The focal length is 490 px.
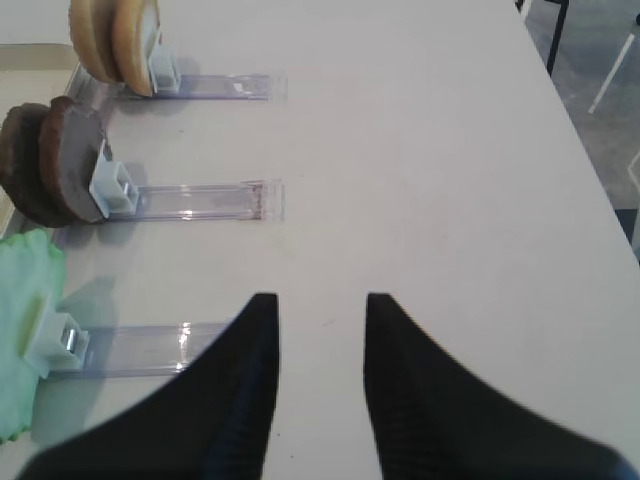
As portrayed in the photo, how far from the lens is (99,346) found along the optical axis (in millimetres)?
299

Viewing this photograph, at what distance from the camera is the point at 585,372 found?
0.309 meters

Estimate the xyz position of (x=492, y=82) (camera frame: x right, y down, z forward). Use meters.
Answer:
(0.164, -0.138, 0.475)

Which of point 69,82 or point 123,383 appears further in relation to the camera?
point 69,82

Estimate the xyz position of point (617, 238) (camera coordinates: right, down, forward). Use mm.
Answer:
(222, 10, 372)

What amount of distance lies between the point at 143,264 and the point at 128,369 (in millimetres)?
73

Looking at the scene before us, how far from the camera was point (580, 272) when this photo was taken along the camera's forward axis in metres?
0.351

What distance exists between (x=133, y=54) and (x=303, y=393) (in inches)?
10.85

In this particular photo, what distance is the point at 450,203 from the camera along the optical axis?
0.380m

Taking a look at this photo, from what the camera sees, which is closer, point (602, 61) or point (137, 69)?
point (137, 69)

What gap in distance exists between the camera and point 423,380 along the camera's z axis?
3.11 inches

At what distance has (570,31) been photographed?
6.522 ft

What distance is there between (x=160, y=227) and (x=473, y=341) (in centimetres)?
22.9

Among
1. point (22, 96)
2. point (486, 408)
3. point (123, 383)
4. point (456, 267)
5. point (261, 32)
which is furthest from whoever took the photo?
point (261, 32)

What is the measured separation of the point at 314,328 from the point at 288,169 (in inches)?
5.49

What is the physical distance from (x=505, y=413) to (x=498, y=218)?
0.326 metres

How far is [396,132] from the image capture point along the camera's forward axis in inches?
16.82

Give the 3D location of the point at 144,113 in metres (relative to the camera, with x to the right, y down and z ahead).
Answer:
(-0.154, -0.096, 0.423)

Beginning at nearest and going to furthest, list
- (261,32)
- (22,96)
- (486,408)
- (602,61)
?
(486,408) < (22,96) < (261,32) < (602,61)

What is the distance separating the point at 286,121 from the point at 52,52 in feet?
0.719

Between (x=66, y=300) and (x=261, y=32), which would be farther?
(x=261, y=32)

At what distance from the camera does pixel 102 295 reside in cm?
32.2

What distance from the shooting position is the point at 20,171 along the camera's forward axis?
11.07 inches
